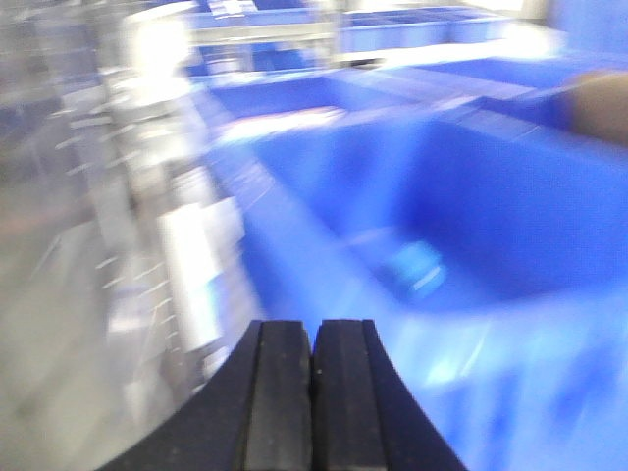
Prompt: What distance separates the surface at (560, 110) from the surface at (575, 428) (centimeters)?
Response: 55.8 centimeters

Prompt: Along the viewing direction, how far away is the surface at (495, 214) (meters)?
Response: 0.568 meters

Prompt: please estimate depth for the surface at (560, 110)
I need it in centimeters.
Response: 69.8 centimeters

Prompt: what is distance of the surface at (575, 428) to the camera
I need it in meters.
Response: 0.258 meters

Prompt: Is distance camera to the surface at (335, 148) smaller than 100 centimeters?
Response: yes

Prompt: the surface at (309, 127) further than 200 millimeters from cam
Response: yes

